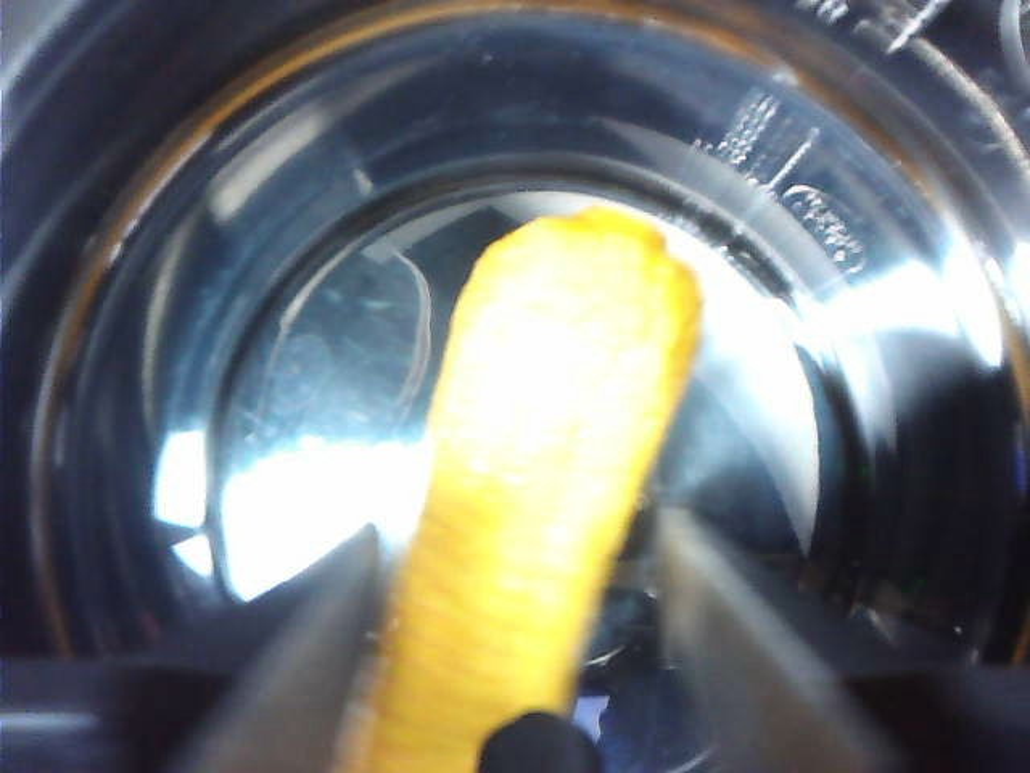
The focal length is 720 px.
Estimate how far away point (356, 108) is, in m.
0.133
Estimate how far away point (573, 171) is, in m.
0.149
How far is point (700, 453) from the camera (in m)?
0.144
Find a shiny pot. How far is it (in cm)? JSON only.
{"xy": [902, 322], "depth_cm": 13.4}
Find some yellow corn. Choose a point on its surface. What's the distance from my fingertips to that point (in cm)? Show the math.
Where the fingertips would meet: pixel (527, 524), depth ≈ 13.4 cm
Yellow corn: pixel (547, 485), depth ≈ 10.1 cm
Forward = object depth − fingertip depth = 10.1 − 13.4 = -3.3 cm
Right of the fingertips ≈ 0.3 cm
Down from the fingertips ≈ -1.2 cm
Total distance = √(forward² + right² + down²) = √((-3.3)² + 0.3² + (-1.2)²) = 3.5 cm
